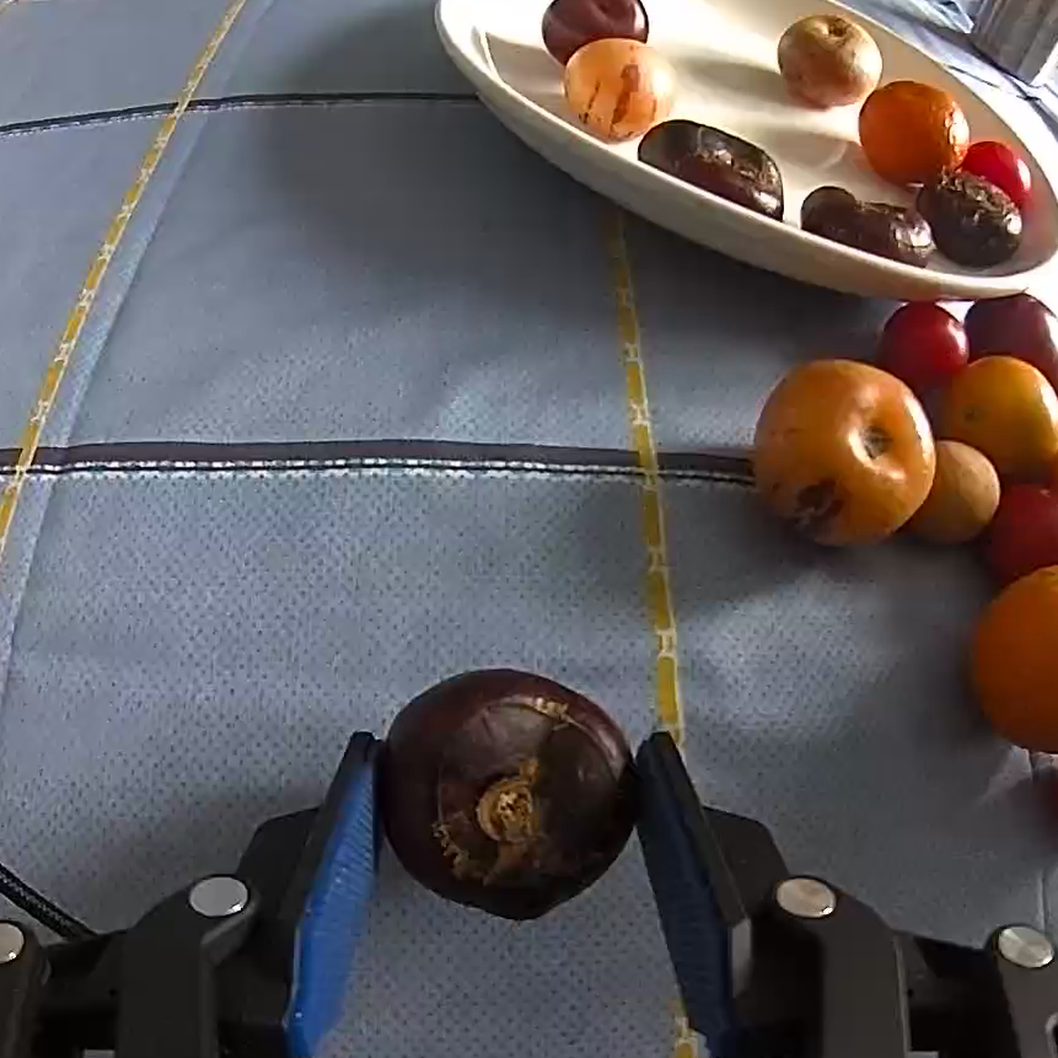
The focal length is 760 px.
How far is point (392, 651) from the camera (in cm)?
15.5
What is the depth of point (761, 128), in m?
0.24
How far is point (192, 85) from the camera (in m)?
0.24
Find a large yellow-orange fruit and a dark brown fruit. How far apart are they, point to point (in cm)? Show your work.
Large yellow-orange fruit: at (843, 455), depth ~ 15.1 cm
Dark brown fruit: at (509, 793), depth ~ 10.5 cm
Gap in the image plane ~ 9.2 cm
Depth gap = 15.1 - 10.5 = 4.6 cm
Distance = sqrt(gap in the image plane**2 + depth gap**2) = sqrt(9.2**2 + 4.6**2) = 10.3 cm
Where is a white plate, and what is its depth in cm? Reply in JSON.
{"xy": [720, 16], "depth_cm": 28.7}
